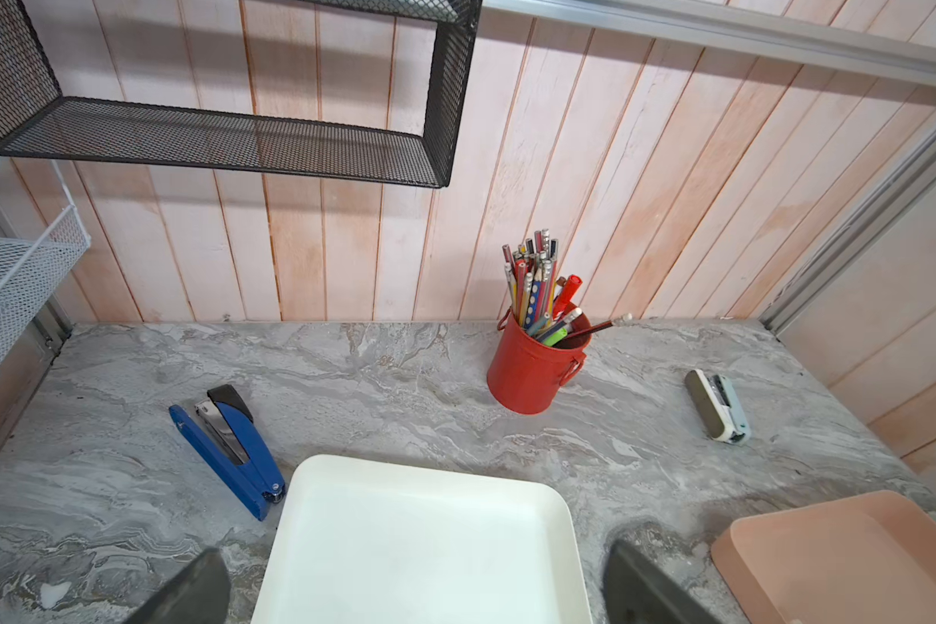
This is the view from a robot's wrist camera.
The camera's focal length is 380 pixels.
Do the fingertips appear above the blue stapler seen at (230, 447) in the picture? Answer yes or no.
No.
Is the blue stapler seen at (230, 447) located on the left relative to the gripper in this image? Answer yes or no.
yes
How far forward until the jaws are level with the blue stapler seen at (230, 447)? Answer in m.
0.237 m in the pointing direction.
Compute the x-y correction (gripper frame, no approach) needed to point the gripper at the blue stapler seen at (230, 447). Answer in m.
Move the gripper 0.185 m to the left and 0.174 m down.
